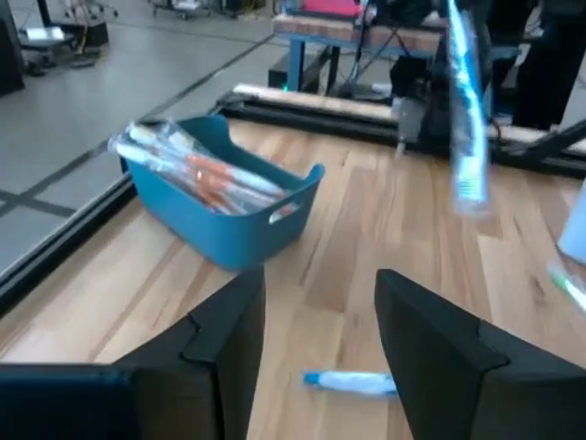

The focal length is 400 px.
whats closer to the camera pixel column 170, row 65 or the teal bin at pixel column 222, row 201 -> The teal bin at pixel column 222, row 201
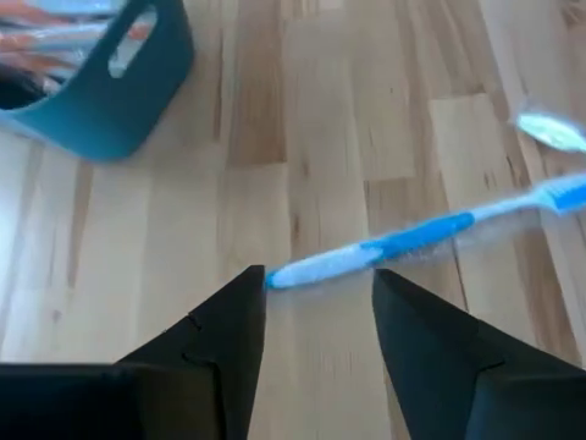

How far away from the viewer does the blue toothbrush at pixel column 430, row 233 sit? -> 21 centimeters
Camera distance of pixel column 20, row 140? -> 29 centimeters
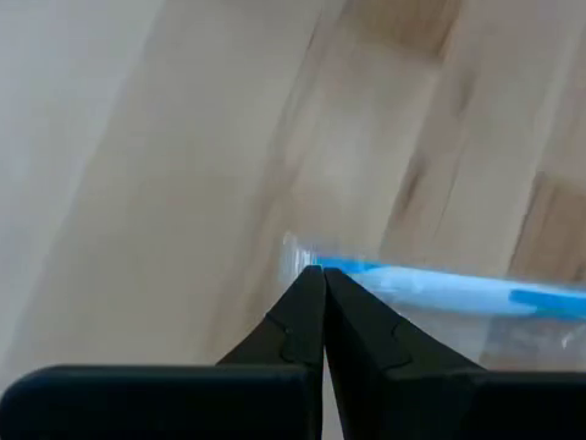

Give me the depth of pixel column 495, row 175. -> 13 centimeters
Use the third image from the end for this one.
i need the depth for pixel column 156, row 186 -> 39 centimeters
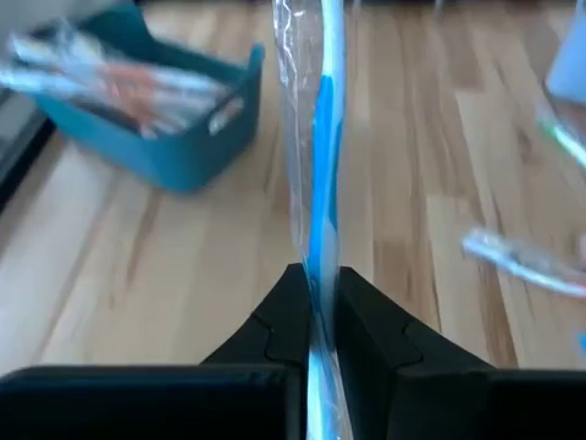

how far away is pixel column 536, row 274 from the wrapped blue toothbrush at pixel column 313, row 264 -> 25 centimeters
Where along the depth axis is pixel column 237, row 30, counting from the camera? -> 51 centimeters
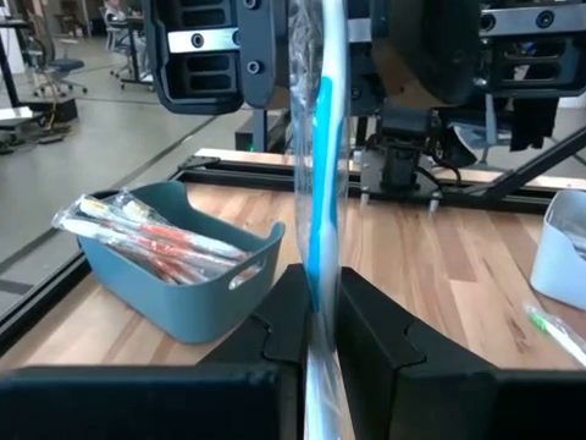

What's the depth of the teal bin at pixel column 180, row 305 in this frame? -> 32 centimeters
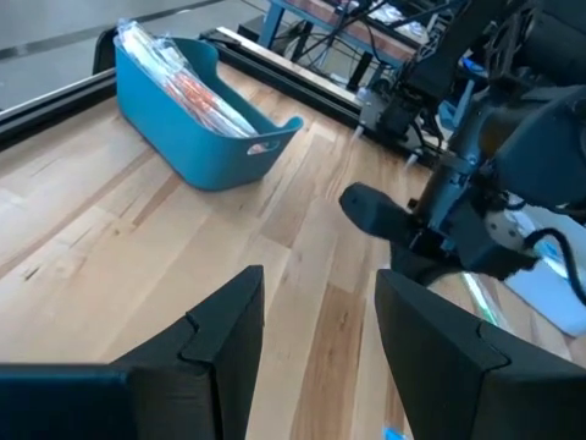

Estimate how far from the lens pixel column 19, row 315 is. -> 25 centimeters
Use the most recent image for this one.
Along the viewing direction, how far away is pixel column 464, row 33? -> 55 centimeters
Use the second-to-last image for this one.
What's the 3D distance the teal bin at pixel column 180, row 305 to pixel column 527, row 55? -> 28 centimeters
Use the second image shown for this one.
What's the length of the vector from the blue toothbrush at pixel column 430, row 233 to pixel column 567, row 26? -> 16 centimeters
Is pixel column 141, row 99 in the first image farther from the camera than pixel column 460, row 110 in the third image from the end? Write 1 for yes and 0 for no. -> 1
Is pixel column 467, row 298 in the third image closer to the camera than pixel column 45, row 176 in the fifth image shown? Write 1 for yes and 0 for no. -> 1
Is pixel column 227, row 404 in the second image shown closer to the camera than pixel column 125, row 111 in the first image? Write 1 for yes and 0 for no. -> 1
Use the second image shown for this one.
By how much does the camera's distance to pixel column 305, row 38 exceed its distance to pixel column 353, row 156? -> 4 centimeters
